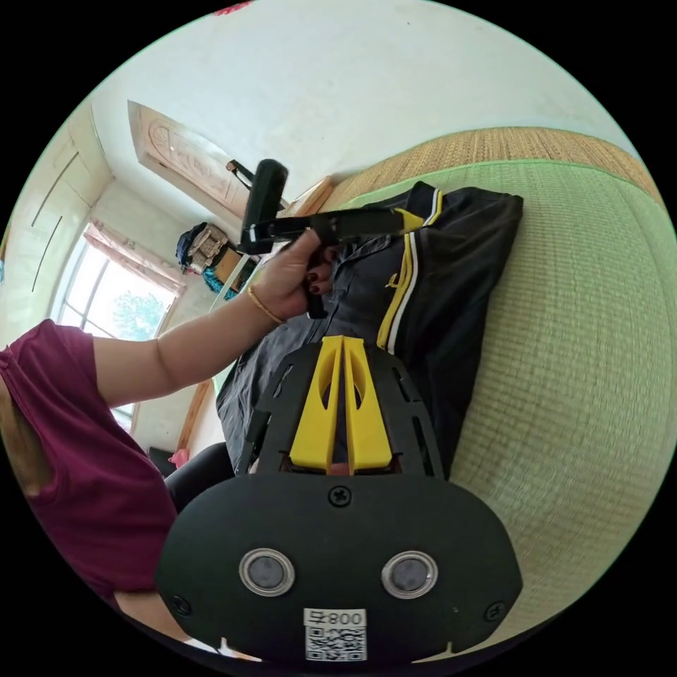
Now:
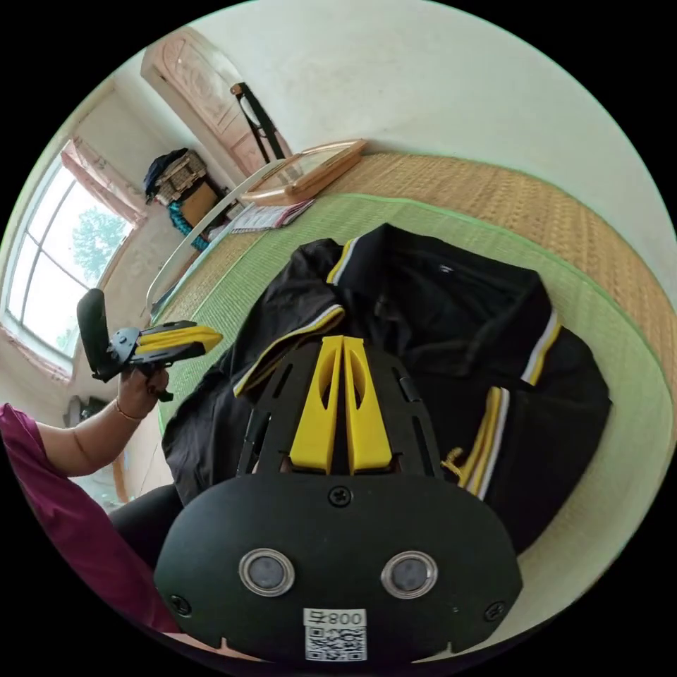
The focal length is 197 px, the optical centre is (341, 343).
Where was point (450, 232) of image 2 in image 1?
[378, 198]
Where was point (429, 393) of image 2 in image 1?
[365, 257]
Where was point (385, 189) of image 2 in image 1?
[346, 198]
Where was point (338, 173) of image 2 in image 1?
[320, 202]
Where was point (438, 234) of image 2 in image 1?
[372, 202]
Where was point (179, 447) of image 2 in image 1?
[230, 389]
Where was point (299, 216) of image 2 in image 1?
hidden
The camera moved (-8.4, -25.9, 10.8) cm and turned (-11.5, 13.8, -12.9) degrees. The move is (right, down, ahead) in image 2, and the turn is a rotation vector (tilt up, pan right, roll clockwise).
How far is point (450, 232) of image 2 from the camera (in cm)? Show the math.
In image 1: (378, 198)
Lens distortion: too large to triangulate
Estimated depth ~ 26.1 cm
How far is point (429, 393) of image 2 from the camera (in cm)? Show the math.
In image 1: (365, 257)
Lens distortion: too large to triangulate
Estimated depth ~ 18.7 cm
